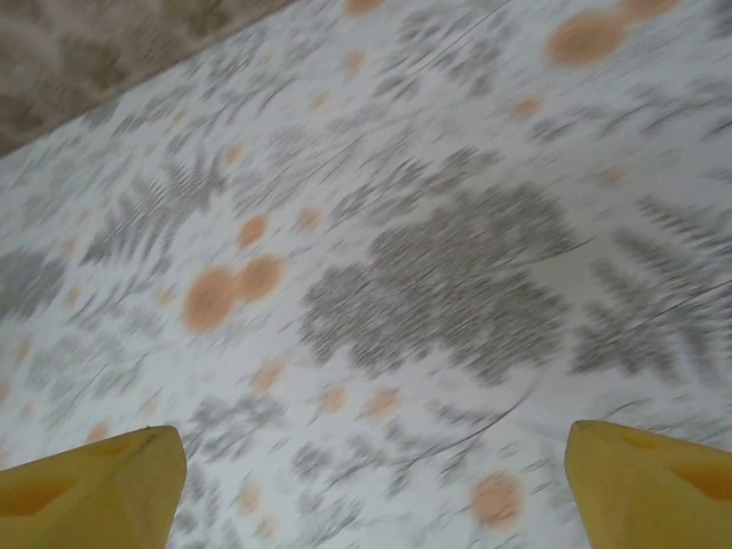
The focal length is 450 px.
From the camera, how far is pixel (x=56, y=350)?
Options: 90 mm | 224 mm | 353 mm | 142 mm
353 mm
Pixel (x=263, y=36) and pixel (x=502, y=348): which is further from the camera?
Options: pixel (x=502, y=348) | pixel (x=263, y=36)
pixel (x=263, y=36)
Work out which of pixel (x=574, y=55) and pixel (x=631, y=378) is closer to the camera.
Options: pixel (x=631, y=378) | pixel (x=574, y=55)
pixel (x=631, y=378)
